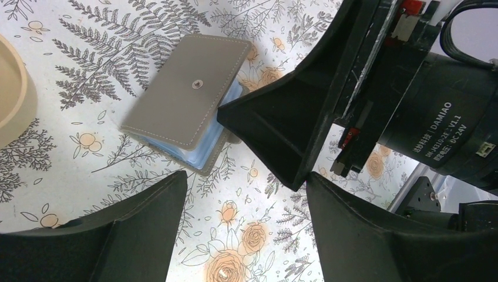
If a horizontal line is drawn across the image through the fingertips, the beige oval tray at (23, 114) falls above it.
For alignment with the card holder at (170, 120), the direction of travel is left.
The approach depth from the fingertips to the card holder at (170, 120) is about 0.049 metres.
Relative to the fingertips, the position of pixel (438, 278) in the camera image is lower.
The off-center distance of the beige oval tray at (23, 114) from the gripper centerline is 0.133 metres to the left.
